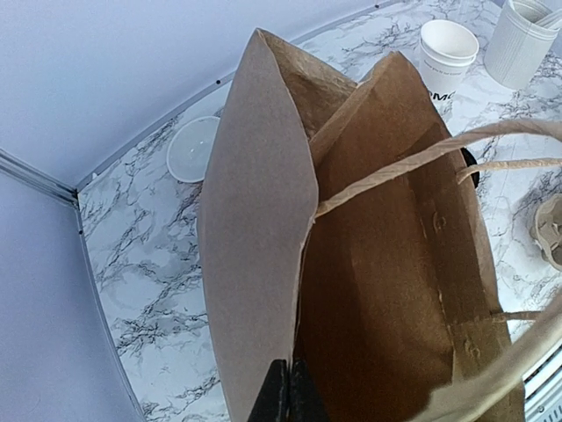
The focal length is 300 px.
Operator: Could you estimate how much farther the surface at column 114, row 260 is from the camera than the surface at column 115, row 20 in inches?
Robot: about 5 in
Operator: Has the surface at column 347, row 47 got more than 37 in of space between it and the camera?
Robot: nope
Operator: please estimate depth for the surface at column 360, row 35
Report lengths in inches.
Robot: about 20 in
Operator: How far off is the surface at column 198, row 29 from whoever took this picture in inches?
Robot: about 18 in
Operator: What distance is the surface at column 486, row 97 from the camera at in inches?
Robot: about 17 in
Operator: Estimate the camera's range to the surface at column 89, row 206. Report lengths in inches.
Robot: about 21 in
